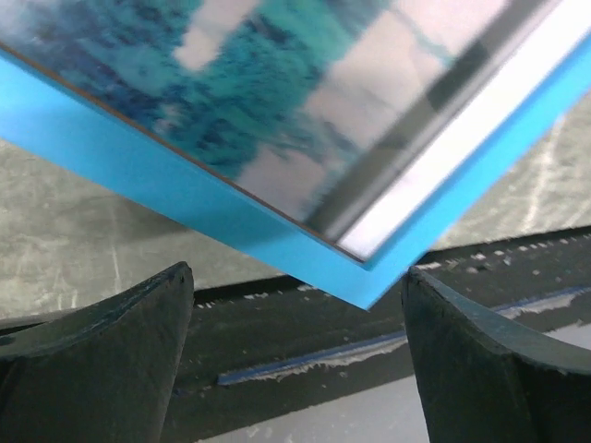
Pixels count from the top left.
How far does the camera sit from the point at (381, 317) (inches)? Maybe 10.0 in.
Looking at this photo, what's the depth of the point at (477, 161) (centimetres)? Its depth is about 18.7 cm.
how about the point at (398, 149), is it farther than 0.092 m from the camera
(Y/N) Y.
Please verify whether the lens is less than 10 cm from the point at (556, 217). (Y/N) N.
